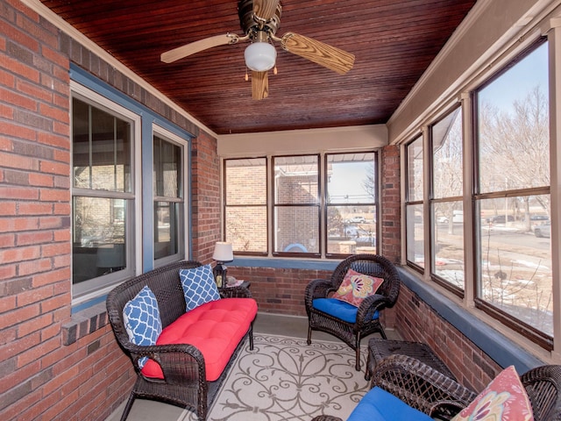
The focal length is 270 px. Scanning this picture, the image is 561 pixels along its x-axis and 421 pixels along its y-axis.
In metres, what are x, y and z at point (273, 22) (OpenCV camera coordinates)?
(-0.03, -0.98, 1.40)

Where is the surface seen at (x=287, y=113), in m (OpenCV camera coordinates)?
(0.09, -1.17, 3.23)

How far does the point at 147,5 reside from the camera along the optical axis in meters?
1.52

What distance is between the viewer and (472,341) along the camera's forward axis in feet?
5.58

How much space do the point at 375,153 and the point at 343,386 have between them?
2892 millimetres

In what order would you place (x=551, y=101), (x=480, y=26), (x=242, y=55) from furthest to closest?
1. (x=242, y=55)
2. (x=480, y=26)
3. (x=551, y=101)

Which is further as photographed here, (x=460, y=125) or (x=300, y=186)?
(x=300, y=186)

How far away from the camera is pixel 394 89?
8.47 ft

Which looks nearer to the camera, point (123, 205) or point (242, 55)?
point (242, 55)

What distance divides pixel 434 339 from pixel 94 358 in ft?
8.54

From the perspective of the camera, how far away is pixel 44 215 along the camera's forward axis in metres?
1.51

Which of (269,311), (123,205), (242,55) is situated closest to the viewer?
(242,55)

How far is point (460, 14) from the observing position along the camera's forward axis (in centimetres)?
157

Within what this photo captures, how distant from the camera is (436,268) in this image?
2.54 meters

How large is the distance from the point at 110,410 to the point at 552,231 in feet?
9.64

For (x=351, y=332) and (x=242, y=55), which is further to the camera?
(x=351, y=332)

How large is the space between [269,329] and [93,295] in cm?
205

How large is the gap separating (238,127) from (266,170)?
2.47 ft

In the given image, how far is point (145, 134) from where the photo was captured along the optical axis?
8.41 ft

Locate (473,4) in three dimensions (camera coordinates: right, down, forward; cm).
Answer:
(108, -114, 150)

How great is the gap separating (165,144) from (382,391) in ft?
9.90

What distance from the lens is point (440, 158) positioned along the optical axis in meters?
2.45

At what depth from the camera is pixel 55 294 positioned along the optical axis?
157 cm
